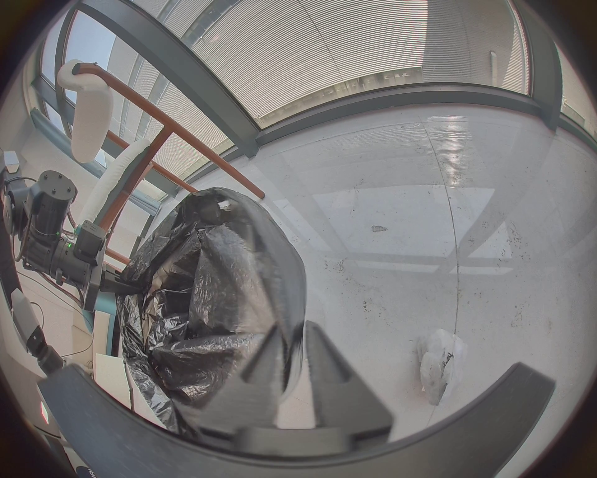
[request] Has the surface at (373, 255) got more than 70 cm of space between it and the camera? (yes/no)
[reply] no
